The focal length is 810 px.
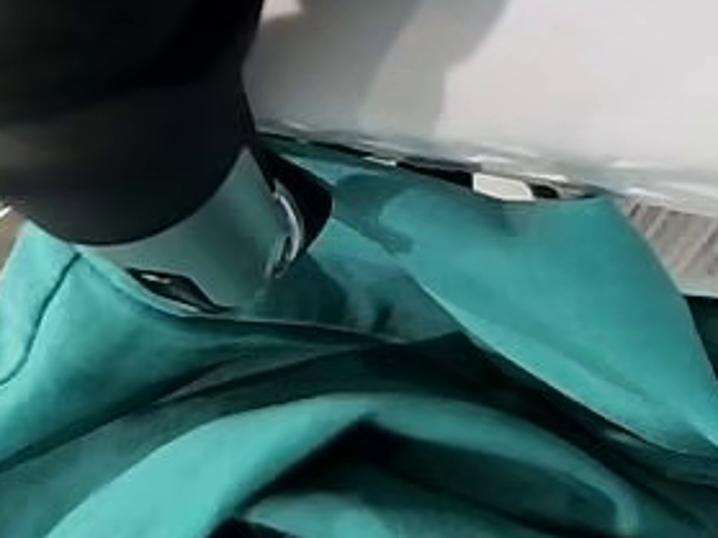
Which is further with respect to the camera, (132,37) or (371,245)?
(371,245)

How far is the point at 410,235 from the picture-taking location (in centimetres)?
10.9

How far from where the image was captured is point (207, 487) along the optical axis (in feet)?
0.377

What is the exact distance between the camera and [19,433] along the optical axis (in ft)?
0.405

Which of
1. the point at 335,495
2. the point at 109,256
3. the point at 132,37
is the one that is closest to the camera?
the point at 132,37

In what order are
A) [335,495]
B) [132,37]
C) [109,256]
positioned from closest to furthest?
[132,37] < [109,256] < [335,495]

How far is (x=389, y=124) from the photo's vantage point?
0.319ft

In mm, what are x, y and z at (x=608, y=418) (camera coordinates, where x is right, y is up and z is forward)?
(35, -21, 114)

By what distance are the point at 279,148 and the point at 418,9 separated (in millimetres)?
27

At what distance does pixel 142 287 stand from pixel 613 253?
0.059 m

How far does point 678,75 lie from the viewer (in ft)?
0.270

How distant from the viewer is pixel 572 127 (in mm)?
88

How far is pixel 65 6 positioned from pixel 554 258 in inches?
2.78

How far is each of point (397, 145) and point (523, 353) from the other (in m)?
0.035

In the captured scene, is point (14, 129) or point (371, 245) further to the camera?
point (371, 245)

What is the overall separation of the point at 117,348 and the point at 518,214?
59 mm

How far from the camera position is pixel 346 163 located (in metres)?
0.106

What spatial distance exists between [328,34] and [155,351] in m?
0.051

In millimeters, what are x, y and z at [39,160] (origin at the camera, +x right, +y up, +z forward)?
(-25, 9, 64)

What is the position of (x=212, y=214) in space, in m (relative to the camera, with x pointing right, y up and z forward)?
(-0.015, 0.005, 0.081)

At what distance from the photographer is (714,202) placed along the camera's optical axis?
89 mm

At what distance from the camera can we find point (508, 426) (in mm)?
118

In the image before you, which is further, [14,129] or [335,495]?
[335,495]
